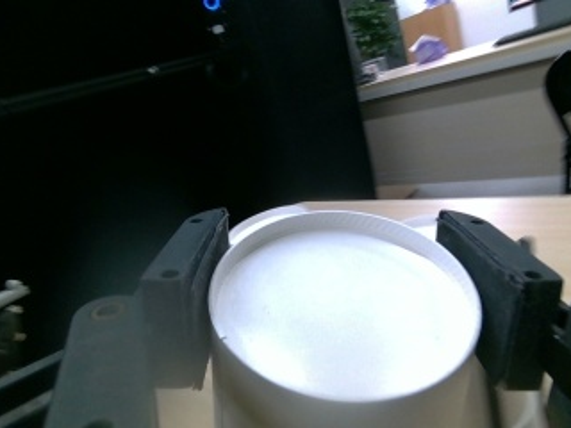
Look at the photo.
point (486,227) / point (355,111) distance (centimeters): 144
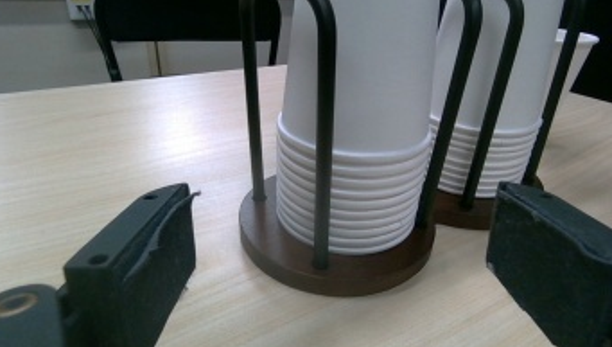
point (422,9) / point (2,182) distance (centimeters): 27
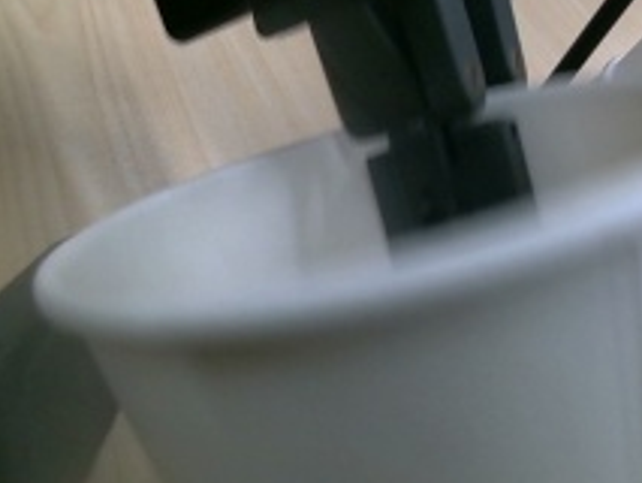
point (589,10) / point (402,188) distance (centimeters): 36
